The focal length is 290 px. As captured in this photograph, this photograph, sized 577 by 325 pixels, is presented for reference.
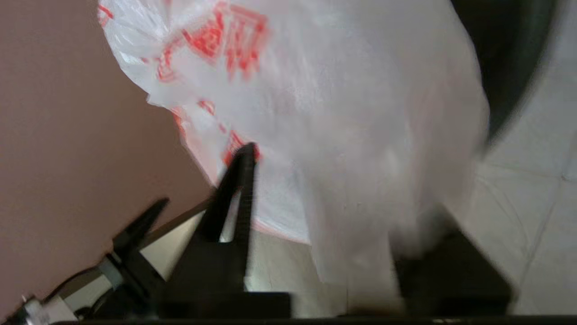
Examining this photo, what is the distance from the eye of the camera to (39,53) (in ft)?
1.462

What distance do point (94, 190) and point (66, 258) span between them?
0.142 metres

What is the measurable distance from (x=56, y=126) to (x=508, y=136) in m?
0.683

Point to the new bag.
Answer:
(324, 113)

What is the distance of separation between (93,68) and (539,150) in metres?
0.676

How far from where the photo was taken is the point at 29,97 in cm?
45.2

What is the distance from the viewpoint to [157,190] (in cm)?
65.3

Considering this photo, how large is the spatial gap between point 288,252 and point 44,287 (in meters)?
0.552

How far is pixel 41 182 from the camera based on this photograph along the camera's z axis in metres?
0.493

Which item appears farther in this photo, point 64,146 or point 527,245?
point 64,146

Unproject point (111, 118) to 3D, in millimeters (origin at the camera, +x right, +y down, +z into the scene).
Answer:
(-334, -86, 543)

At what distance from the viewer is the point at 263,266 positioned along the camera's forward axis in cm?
100.9

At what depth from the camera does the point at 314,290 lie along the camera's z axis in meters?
0.852

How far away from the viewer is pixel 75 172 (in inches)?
20.72

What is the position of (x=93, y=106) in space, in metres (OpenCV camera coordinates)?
(-0.349, -0.103, 0.517)

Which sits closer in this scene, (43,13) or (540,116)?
(540,116)

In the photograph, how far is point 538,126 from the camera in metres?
0.339

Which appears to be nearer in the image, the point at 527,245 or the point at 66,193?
the point at 527,245
